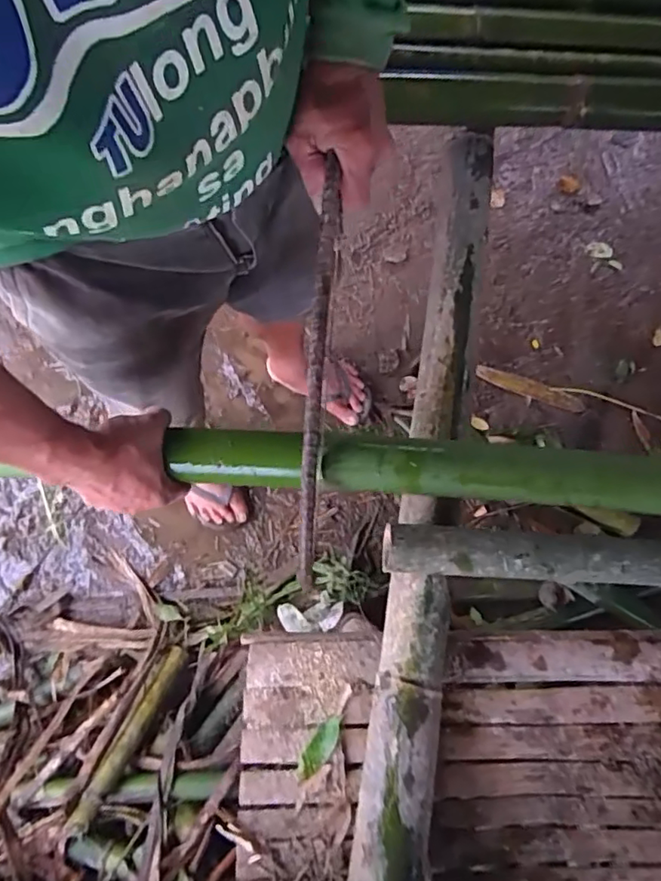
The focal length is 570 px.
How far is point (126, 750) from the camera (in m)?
0.906
